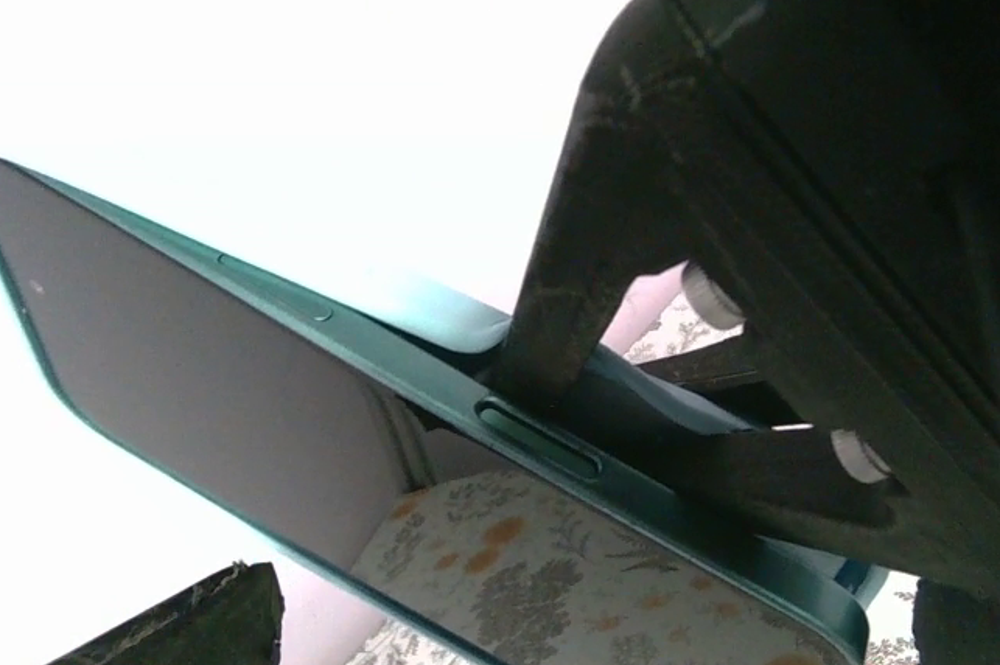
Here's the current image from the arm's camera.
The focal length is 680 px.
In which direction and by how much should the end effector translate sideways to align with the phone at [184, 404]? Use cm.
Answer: Roughly 6.9 cm to the left for the phone at [184, 404].
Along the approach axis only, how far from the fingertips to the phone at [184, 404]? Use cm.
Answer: 2.6 cm more.
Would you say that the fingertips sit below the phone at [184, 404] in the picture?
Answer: Yes.
